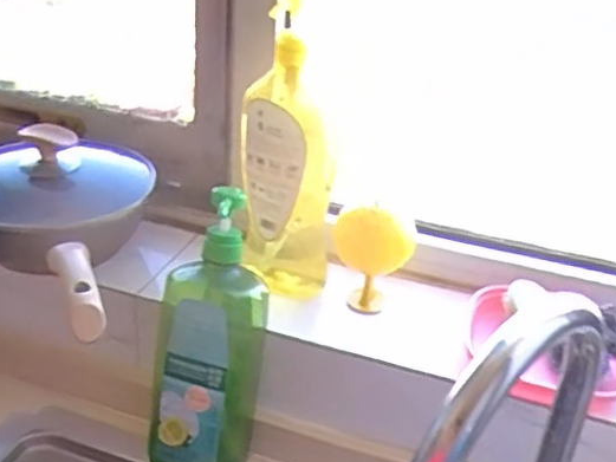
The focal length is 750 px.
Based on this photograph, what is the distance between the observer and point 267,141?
0.693m

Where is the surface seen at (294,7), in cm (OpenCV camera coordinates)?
(-1.1, -19.5, 65.7)

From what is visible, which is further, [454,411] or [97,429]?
[97,429]

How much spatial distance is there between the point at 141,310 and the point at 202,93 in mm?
264

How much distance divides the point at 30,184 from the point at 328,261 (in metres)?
0.324

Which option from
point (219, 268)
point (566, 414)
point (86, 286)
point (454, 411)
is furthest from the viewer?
point (219, 268)

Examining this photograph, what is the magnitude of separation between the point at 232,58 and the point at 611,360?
486 mm

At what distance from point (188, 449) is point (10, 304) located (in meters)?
0.292

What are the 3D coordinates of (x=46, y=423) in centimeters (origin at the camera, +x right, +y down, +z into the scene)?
(-27.2, 20.1, 77.4)

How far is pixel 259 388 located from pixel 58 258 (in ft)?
0.740

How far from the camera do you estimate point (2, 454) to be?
0.757m

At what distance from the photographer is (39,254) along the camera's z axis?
0.742 m

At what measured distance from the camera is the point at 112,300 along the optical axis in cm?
75.4

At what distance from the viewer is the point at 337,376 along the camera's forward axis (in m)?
0.719

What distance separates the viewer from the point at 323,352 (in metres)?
0.711

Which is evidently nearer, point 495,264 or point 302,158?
point 302,158

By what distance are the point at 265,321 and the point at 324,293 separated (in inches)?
3.63

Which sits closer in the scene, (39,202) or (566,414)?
(566,414)

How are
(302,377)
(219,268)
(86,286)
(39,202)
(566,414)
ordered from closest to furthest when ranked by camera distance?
(566,414)
(86,286)
(219,268)
(302,377)
(39,202)

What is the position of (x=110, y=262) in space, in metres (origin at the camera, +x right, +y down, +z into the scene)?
(-0.212, 0.034, 0.800)

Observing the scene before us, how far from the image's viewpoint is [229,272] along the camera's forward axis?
0.646 metres

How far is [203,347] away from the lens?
0.645 metres

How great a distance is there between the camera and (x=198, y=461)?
0.680m
